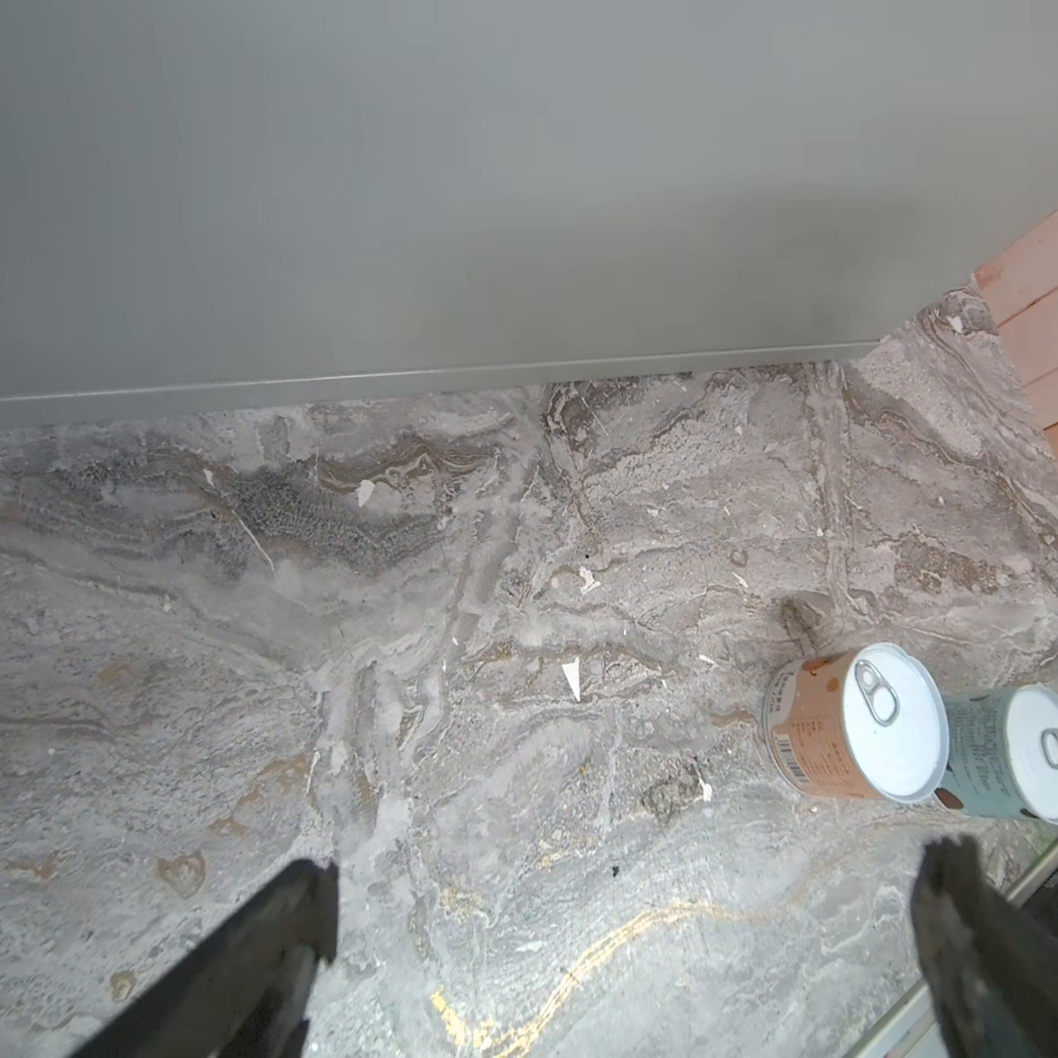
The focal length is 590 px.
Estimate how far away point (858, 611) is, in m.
0.40
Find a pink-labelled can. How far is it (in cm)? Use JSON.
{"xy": [854, 711], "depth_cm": 29.6}
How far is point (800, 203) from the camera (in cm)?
26.2
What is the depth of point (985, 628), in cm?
45.6
